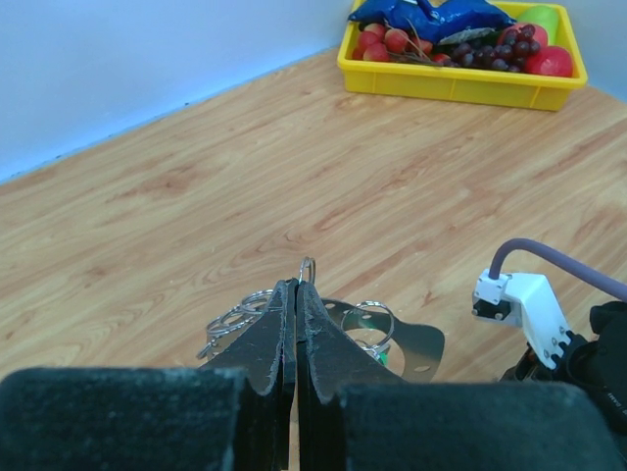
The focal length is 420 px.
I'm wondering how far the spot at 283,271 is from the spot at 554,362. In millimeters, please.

298 mm

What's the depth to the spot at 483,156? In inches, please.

24.6 in

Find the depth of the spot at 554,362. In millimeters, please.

305 mm

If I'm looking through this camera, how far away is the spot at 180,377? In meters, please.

0.034 m

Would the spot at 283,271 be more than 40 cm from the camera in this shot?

Yes

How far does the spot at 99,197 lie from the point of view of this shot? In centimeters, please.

59.2 cm

